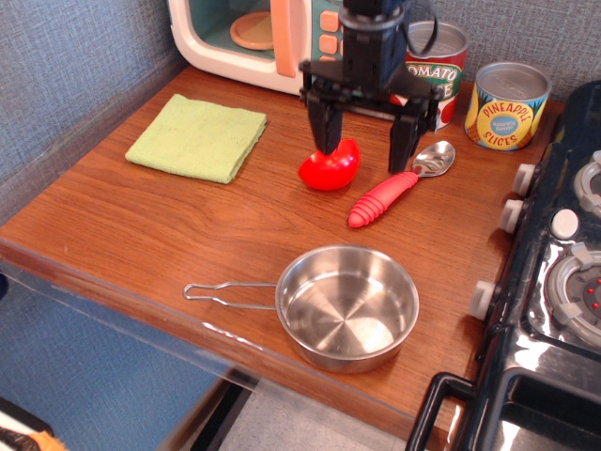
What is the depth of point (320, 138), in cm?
41.9
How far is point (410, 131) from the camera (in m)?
0.38
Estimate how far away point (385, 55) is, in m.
0.35
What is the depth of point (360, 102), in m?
0.39
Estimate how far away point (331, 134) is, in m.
0.42
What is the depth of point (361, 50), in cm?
35.7
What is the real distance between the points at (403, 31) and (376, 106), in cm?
5.1
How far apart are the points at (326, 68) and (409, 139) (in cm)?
7.6
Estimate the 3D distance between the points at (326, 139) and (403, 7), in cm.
10.6
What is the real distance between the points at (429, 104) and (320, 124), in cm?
8.0
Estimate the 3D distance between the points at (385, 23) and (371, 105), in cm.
6.4
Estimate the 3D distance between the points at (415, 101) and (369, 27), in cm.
6.4
